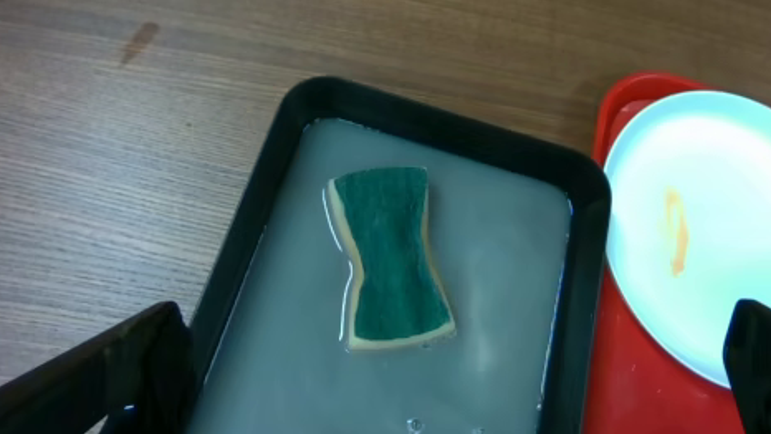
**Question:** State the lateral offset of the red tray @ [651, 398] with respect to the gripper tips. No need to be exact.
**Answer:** Roughly 11 centimetres to the right.

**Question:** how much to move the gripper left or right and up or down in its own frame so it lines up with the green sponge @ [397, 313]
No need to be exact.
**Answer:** It's 3 centimetres to the left and 12 centimetres down in the gripper's frame.

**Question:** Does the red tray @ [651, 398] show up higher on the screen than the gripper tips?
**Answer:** No.

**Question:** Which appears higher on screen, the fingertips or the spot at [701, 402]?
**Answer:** In the image, the fingertips appear higher than the spot at [701, 402].

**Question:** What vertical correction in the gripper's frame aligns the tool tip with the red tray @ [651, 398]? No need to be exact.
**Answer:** The up/down move of the end effector in its own frame that lines it up with the red tray @ [651, 398] is 19 centimetres down.

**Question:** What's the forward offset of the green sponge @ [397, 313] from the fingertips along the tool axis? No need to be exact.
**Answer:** I'd say 13 centimetres.

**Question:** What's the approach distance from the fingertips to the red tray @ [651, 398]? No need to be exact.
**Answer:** 14 centimetres forward.

